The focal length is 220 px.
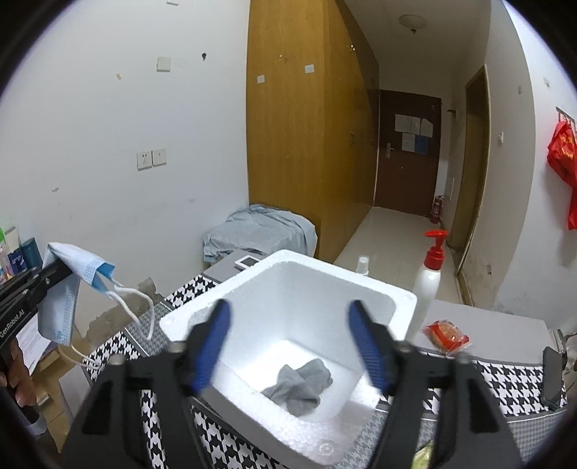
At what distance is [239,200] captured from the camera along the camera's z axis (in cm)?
156.1

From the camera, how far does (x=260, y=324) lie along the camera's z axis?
0.258 m

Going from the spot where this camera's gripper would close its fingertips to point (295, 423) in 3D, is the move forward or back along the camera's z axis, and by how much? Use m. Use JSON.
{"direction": "back", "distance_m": 0.037}

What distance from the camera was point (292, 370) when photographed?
0.794 feet

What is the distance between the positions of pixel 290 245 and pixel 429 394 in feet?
3.597

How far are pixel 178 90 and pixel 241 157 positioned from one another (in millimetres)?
687

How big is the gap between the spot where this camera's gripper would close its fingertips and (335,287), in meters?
0.112

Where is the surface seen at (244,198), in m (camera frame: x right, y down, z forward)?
(-0.332, -0.350, 1.611)

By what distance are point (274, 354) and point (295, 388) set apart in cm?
7.7

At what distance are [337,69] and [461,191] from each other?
192.8 cm

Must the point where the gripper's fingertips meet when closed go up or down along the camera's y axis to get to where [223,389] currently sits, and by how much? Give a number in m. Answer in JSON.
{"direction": "down", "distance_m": 0.052}

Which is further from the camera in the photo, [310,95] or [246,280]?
[310,95]

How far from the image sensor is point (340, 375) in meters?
0.256

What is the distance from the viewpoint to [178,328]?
0.507 feet

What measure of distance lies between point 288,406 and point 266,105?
1553 mm

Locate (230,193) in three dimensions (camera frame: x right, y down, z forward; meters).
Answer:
(-0.404, -0.360, 1.465)

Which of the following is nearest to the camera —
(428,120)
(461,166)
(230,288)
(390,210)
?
(230,288)

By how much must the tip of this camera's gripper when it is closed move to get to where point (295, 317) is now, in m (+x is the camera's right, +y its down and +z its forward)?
(0.007, 0.060, 0.157)

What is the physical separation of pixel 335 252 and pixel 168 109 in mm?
1685

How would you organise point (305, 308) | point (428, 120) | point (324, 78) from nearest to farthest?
point (305, 308), point (324, 78), point (428, 120)

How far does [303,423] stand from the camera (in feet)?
0.301

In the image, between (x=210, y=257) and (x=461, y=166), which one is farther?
(x=461, y=166)

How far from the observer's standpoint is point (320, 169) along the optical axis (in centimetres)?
129.0

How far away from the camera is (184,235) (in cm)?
119.6

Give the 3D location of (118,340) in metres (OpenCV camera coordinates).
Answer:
(-0.322, 0.179, 0.295)

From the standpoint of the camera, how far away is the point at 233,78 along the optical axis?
1.138m

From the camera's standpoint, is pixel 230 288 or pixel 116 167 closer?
pixel 230 288
